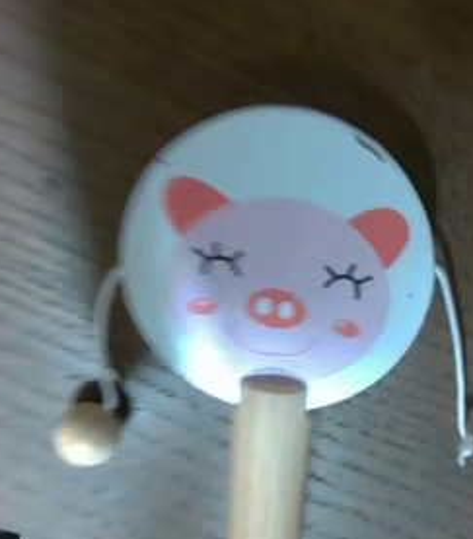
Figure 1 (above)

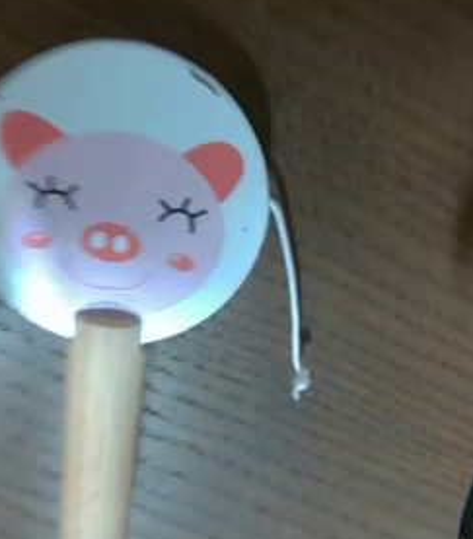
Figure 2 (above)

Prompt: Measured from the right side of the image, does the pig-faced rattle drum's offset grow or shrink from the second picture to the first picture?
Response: shrink

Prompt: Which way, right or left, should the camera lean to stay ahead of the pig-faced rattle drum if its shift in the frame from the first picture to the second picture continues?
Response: left

